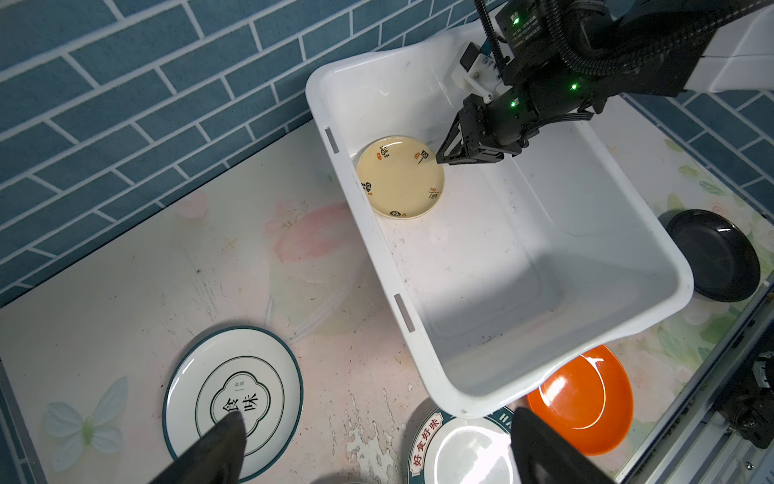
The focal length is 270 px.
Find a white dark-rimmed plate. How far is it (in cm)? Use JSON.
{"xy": [238, 374], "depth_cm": 38.0}
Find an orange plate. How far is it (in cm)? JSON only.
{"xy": [584, 400], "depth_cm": 39.0}
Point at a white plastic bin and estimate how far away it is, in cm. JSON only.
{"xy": [541, 266], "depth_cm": 43.8}
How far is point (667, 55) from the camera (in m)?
0.200
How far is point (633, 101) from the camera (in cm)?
59.6
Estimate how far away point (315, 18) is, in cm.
39.0
